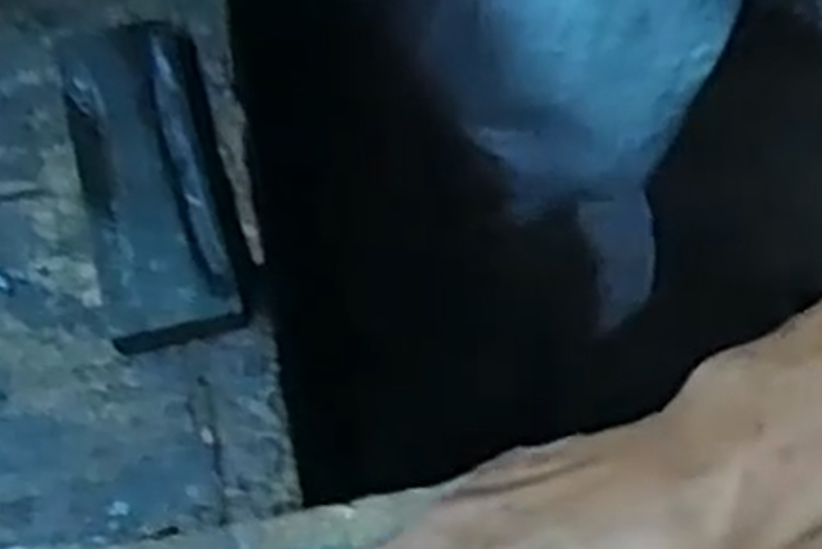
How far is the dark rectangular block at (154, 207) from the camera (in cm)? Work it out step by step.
Edges: (127, 23), (190, 340)
Actual size ≈ 13.0 cm
Size in the image = √((190 − 127)² + (340 − 23)²) = 323 px
Focal length ≈ 1390 px
Depth = focal length × actual size ÷ size in the image = 1390 × 13.0 ÷ 323 = 55.9 cm
